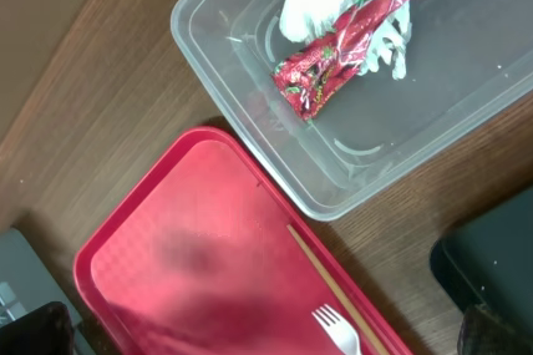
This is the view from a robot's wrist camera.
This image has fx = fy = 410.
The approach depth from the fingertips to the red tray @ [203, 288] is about 28 cm.
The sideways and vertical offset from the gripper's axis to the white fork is 7 cm to the right and 22 cm down.
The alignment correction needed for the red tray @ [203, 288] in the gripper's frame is 7 cm to the left and 22 cm down.
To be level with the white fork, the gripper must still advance 21 cm.
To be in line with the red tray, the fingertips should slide 7 cm to the left.
